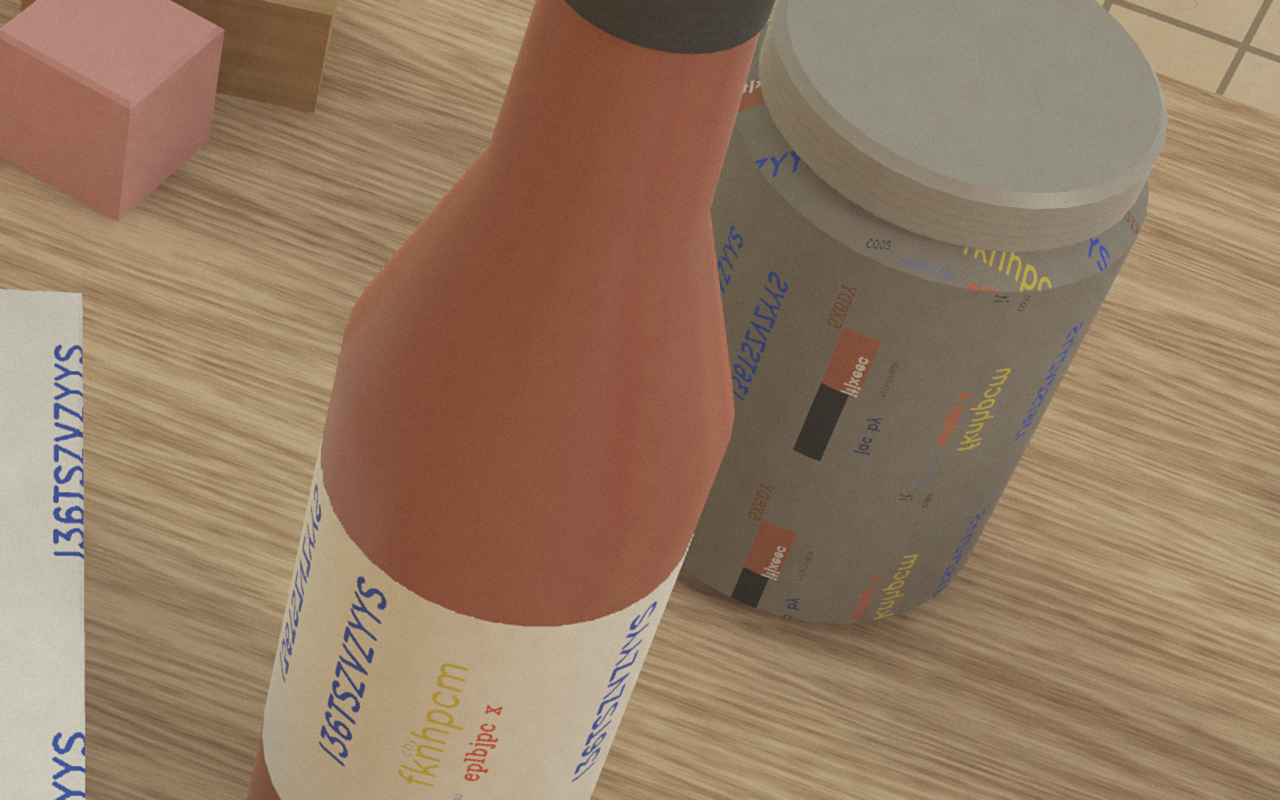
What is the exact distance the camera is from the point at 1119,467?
585mm

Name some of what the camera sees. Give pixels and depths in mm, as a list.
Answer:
- jar [909,281]: 450 mm

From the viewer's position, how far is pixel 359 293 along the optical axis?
56.5 cm

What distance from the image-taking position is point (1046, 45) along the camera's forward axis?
472 mm

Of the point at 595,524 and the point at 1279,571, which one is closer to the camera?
the point at 595,524

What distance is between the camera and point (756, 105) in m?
0.47

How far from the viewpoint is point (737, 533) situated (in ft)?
1.67

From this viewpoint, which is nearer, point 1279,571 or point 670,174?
point 670,174

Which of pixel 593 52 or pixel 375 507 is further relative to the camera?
pixel 375 507

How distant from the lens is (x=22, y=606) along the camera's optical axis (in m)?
0.41

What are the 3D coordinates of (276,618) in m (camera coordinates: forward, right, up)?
(0.499, -0.074, -0.044)

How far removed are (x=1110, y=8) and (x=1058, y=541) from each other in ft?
1.23

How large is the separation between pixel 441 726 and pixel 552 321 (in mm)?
82

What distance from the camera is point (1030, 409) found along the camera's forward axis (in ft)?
1.61

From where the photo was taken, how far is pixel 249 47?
589mm

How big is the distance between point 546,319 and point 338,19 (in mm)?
314

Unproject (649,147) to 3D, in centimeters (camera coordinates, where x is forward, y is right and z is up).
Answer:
(31.6, 0.1, 3.2)

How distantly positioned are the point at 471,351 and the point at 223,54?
27.4cm
